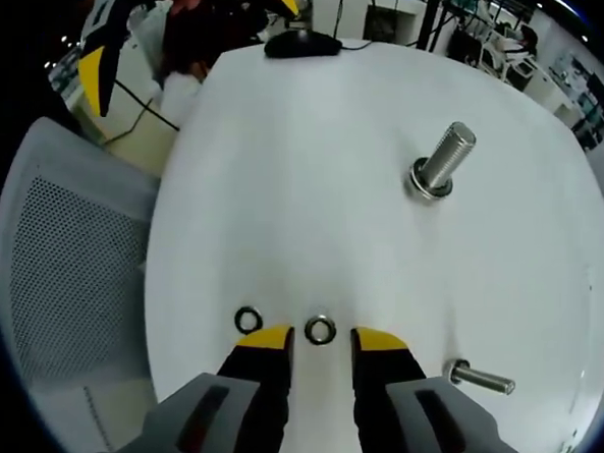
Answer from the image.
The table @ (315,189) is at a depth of 15.7 centimetres.
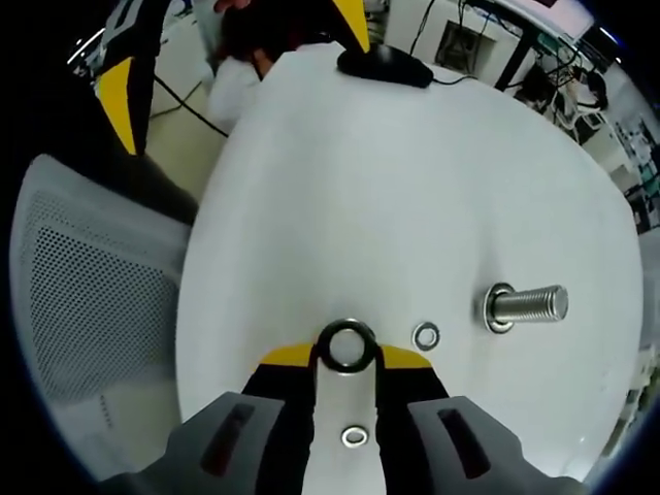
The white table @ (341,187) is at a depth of 15.1 centimetres.
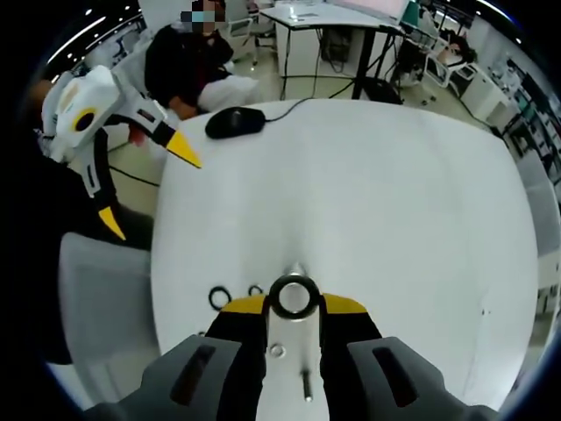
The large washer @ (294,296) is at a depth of 21.4 centimetres.
